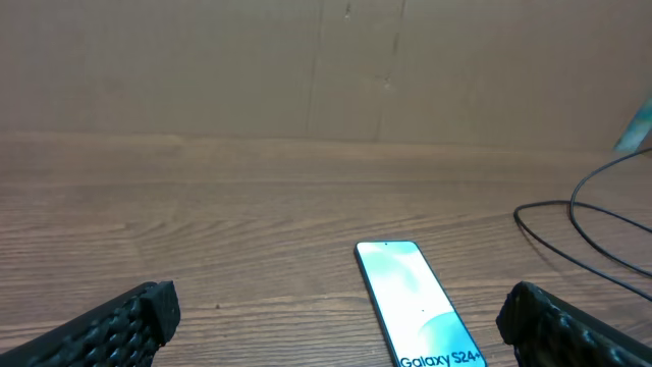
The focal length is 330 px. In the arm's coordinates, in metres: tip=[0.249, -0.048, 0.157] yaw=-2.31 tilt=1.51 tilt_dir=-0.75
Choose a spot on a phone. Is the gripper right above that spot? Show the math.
Phone: pixel (429, 339)
Going straight down, the gripper lands: below the image
Gap right in the image: about 0.113 m
Gap up in the image: about 0.111 m
Image right, in the arm's axes = (cos(yaw), sin(yaw)) = (cos(-2.31), sin(-2.31)) = (-0.674, -0.739)
Image up, in the arm's axes = (-sin(yaw), cos(yaw)) = (0.739, -0.674)
Move = gap right * image right + gap up * image up = 0.113 * (-0.674, -0.739) + 0.111 * (0.739, -0.674) = (0.006, -0.158) m
Target = tip + move = (0.249, -0.048) + (0.006, -0.158) = (0.255, -0.206) m
Length of the move = sqrt(0.006^2 + (-0.158)^2) = 0.158 m
Lined up (within 0.02 m)? 0.158 >= 0.02, so no
